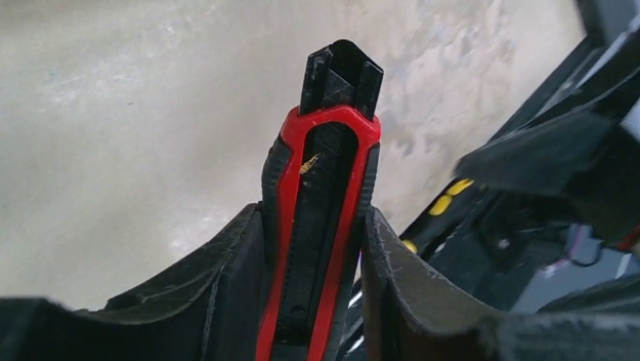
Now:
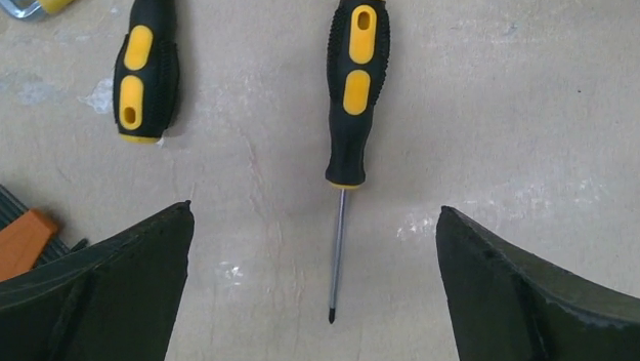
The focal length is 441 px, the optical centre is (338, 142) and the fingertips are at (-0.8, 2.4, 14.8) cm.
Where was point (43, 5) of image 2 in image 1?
out of view
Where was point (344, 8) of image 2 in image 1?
out of view
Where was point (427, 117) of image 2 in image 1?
[8, 169]
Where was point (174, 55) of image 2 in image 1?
out of view
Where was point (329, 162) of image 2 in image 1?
out of view
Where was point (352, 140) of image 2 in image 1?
out of view
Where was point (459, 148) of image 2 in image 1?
[50, 183]
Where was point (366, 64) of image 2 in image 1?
out of view
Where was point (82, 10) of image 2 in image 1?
out of view
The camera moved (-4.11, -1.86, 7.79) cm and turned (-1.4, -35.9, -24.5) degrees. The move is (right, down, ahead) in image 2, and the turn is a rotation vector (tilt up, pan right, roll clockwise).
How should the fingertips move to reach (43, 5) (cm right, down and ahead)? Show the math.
In image 1: out of view, so can't triangulate
Depth ≈ 19.4 cm
Right of the camera ≈ -13.2 cm
Down from the camera ≈ -6.1 cm
From the fingertips = (right, down, depth) - fingertips = (-13.2, -6.1, 19.4) - (-0.8, 2.4, 14.8) = (-12.4, -8.5, 4.6) cm
Would the fingertips close on that exact spot? no
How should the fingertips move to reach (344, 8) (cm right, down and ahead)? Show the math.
In image 1: out of view, so can't triangulate
Depth ≈ 17.7 cm
Right of the camera = (x - centre x) × depth / focal length = (344 - 338) × 17.7 / 441 = 0.2 cm
Down from the camera = (y - centre y) × depth / focal length = (8 - 142) × 17.7 / 441 = -5.4 cm
From the fingertips = (right, down, depth) - fingertips = (0.2, -5.4, 17.7) - (-0.8, 2.4, 14.8) = (1.0, -7.8, 2.9) cm
Would the fingertips close on that exact spot? no
